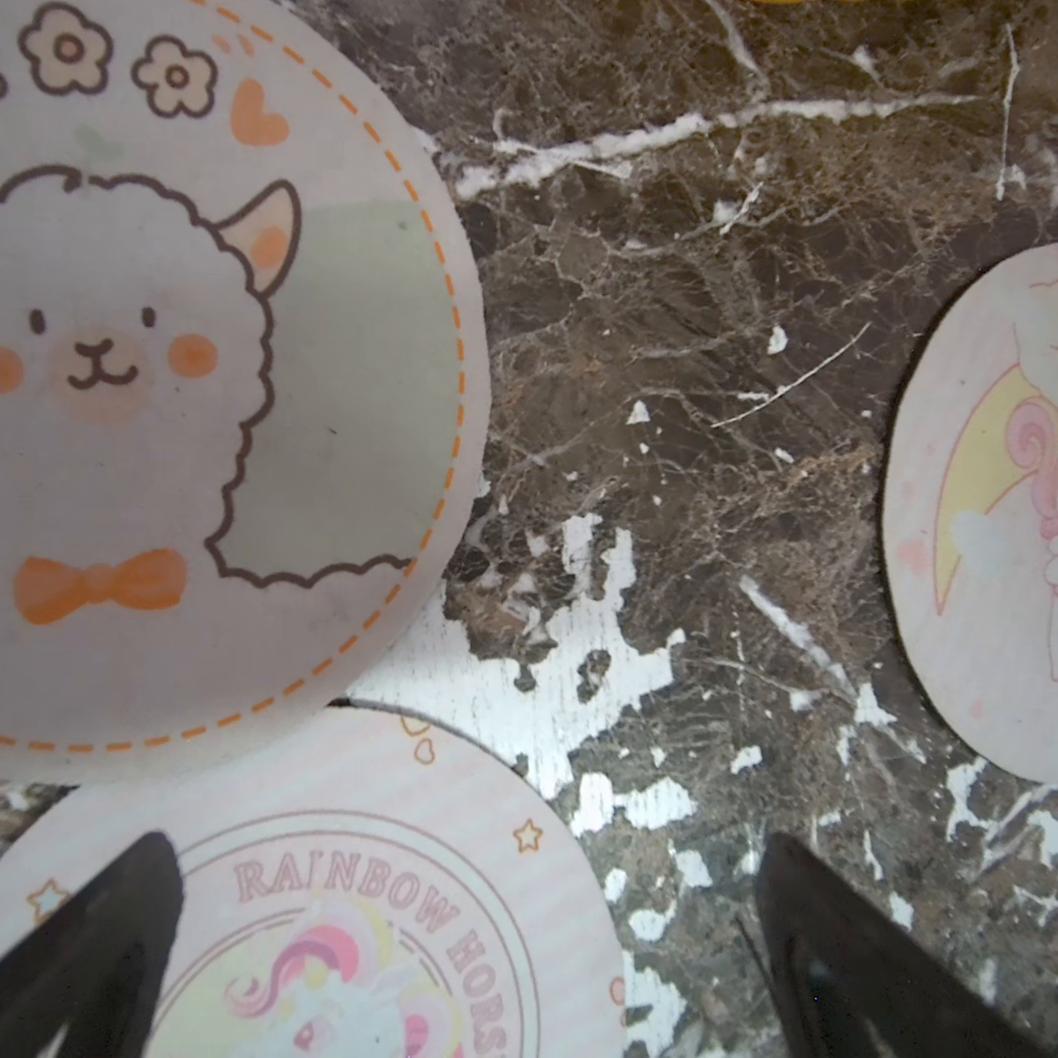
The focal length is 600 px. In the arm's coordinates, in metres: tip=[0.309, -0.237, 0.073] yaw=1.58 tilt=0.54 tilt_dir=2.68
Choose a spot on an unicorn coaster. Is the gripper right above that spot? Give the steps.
Unicorn coaster: at (370, 918)
Going straight down, the gripper lands at: (408, 737)
Offset right in the image ≈ -0.009 m
Offset up in the image ≈ -0.043 m
Image right, in the arm's axes = (cos(yaw), sin(yaw)) = (cos(1.58), sin(1.58)) = (-0.009, 1.000)
Image up, in the arm's axes = (-sin(yaw), cos(yaw)) = (-1.000, -0.009)
Move = offset right × image right + offset up × image up = -0.009 × (-0.009, 1.000) + (-0.043) × (-1.000, -0.009) = (0.043, -0.009) m
Target = tip + move = (0.309, -0.237) + (0.043, -0.009) = (0.352, -0.246) m
Distance to move = √(0.043² + (-0.009)²) = 0.044 m
Lined up (within 0.02 m)? 0.044 ≥ 0.02, so no
